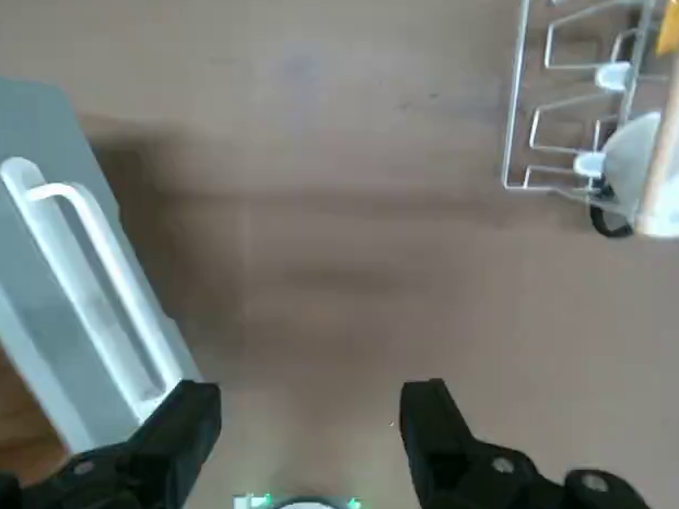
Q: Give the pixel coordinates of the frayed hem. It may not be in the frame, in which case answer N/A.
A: N/A
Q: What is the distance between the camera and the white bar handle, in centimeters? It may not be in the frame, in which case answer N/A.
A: Approx. 28.3 cm
